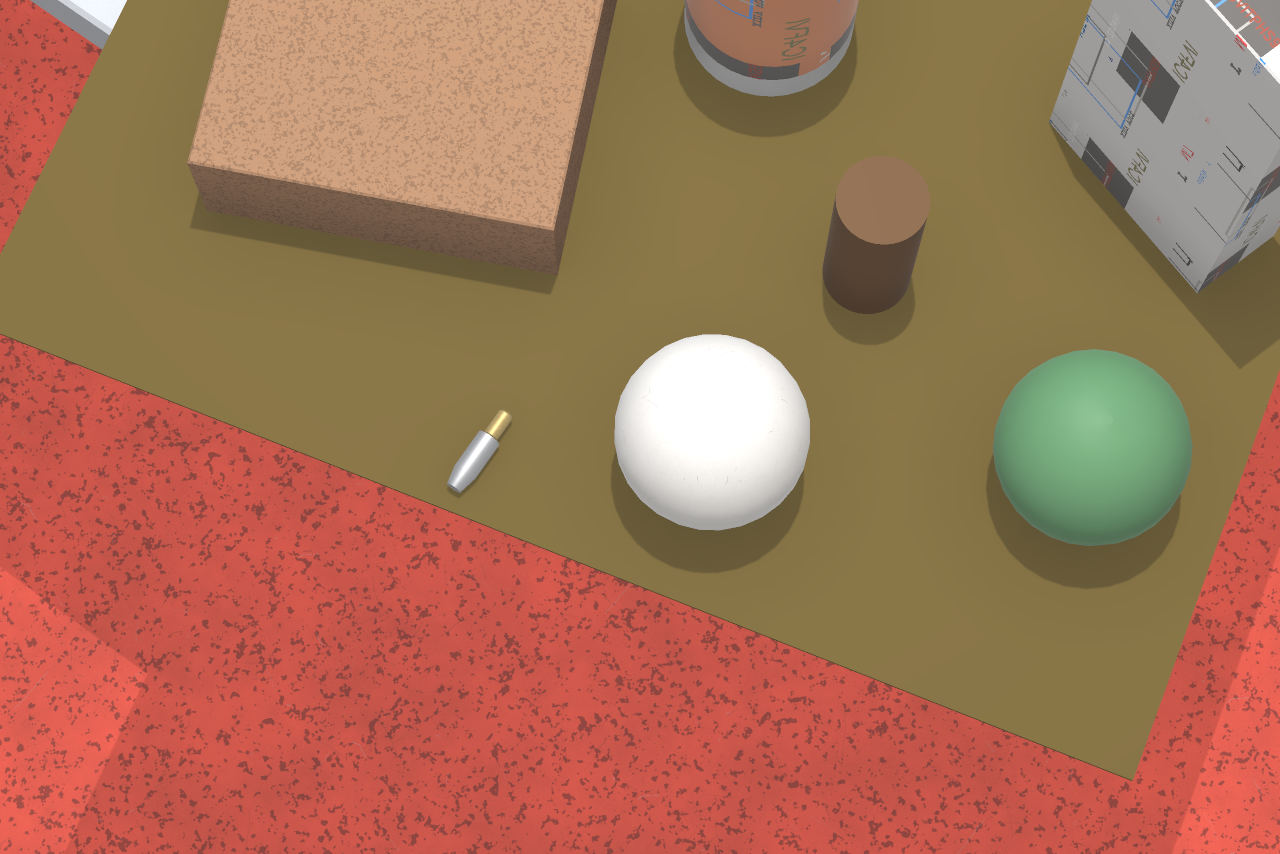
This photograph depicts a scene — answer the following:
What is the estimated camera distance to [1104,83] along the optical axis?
38.17 inches

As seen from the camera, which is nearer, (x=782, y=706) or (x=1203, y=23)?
(x=1203, y=23)

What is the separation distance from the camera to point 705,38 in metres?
1.016

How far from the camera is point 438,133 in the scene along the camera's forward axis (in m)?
0.983

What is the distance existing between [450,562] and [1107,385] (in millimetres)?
915

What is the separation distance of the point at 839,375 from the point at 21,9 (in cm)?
106.4

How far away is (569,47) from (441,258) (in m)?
0.090

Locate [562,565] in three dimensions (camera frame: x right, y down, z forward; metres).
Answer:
(-0.049, 0.088, 1.806)

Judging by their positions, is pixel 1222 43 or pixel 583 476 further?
pixel 583 476

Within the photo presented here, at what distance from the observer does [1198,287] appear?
1.011 metres

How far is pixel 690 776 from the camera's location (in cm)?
176.7

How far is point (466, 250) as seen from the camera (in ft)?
3.316

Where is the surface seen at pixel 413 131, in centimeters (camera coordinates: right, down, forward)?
(-7.8, -10.2, 98.3)

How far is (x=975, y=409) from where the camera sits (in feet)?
3.293

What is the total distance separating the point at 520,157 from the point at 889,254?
0.132m

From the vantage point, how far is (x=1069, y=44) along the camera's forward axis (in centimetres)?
104.4

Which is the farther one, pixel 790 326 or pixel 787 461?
pixel 790 326
